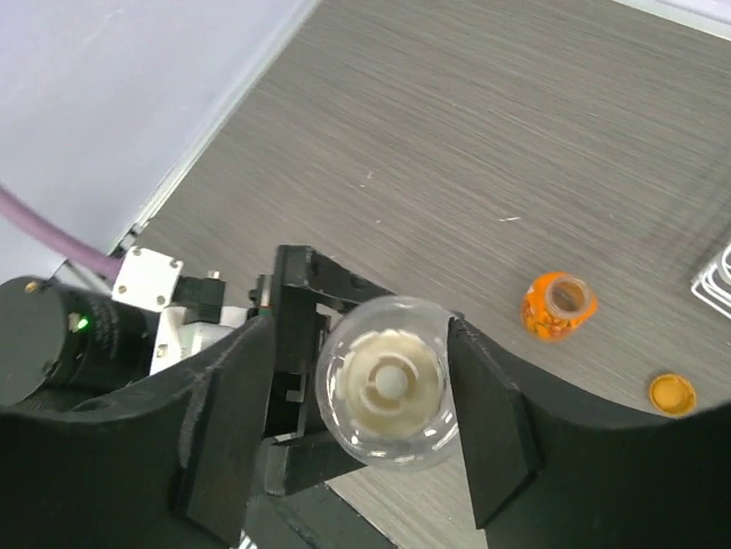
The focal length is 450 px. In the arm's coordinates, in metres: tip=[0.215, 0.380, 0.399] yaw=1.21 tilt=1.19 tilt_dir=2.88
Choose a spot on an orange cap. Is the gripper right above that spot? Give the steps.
Orange cap: at (671, 391)
Spot straight below the gripper: (367, 334)
Error right in the image ≈ 0.231 m
Error up in the image ≈ -0.003 m
Image right, in the arm's axes = (cos(yaw), sin(yaw)) = (cos(1.21), sin(1.21)) = (0.353, 0.936)
Image up, in the arm's axes = (-sin(yaw), cos(yaw)) = (-0.936, 0.353)
Move = error right × image right + error up × image up = 0.231 × (0.353, 0.936) + (-0.003) × (-0.936, 0.353) = (0.084, 0.215) m
New position = tip + move = (0.215, 0.380) + (0.084, 0.215) = (0.299, 0.595) m
Length of the move = √(0.084² + 0.215²) = 0.231 m
Lined up (within 0.02 m)? 0.231 ≥ 0.02, so no
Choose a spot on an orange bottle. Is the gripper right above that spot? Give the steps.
Orange bottle: at (560, 302)
Spot straight below the gripper: (367, 334)
Error right in the image ≈ 0.118 m
Error up in the image ≈ 0.073 m
Image right, in the arm's axes = (cos(yaw), sin(yaw)) = (cos(1.21), sin(1.21)) = (0.353, 0.936)
Image up, in the arm's axes = (-sin(yaw), cos(yaw)) = (-0.936, 0.353)
Move = error right × image right + error up × image up = 0.118 × (0.353, 0.936) + 0.073 × (-0.936, 0.353) = (-0.027, 0.136) m
New position = tip + move = (0.215, 0.380) + (-0.027, 0.136) = (0.188, 0.516) m
Length of the move = √((-0.027)² + 0.136²) = 0.139 m
Lined up (within 0.02 m)? 0.139 ≥ 0.02, so no
